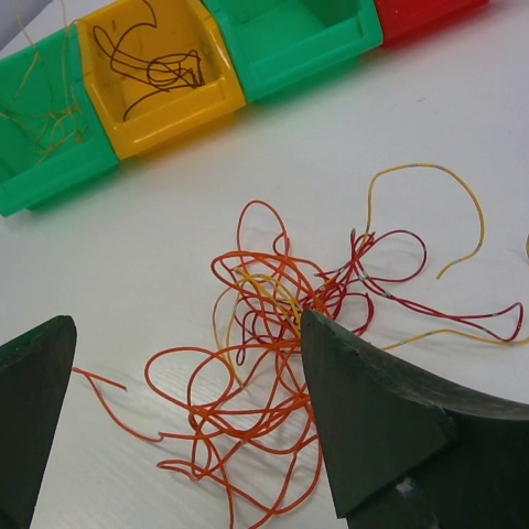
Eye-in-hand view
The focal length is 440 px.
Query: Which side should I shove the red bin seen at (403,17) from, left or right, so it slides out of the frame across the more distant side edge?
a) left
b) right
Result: b)
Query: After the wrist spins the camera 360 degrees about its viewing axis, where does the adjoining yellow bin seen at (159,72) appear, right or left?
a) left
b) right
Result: a)
